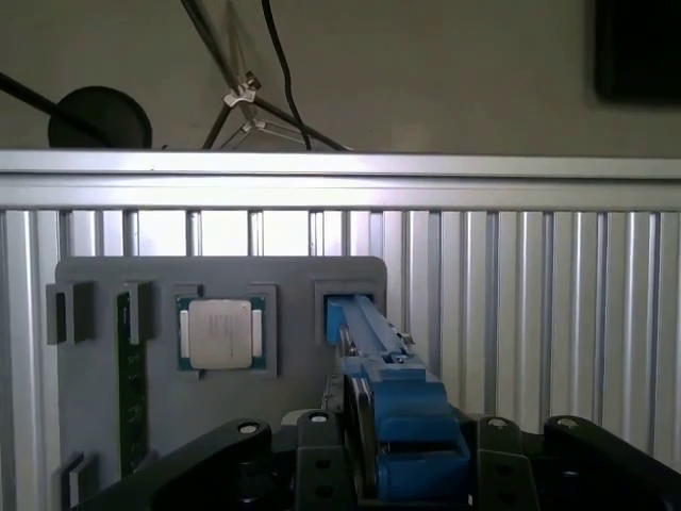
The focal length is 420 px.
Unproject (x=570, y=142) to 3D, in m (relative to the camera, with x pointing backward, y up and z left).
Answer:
(-1.143, 0.327, -0.632)

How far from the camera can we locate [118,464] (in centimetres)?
23.3

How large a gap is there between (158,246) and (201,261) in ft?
0.105

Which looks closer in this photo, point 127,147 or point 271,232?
point 271,232

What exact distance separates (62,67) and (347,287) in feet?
3.738

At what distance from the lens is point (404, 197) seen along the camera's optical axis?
284 mm

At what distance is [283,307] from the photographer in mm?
266

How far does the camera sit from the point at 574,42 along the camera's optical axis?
3.762 feet

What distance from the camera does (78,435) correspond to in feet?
0.844

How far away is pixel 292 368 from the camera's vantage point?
26.7 centimetres

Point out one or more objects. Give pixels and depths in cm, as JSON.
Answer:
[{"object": "square processor chip", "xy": [220, 333], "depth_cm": 25.2}, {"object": "plain beige wall", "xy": [447, 75], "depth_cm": 111.6}]

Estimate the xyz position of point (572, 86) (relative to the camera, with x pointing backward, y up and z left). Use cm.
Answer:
(-114.4, 47.9, -64.0)

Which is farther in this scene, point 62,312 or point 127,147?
point 127,147

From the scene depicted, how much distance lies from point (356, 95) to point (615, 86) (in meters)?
0.691

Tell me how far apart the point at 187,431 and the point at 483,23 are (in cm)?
124.2

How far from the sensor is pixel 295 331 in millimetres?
266

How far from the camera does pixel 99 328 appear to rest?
254mm

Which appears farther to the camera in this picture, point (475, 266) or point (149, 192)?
point (475, 266)
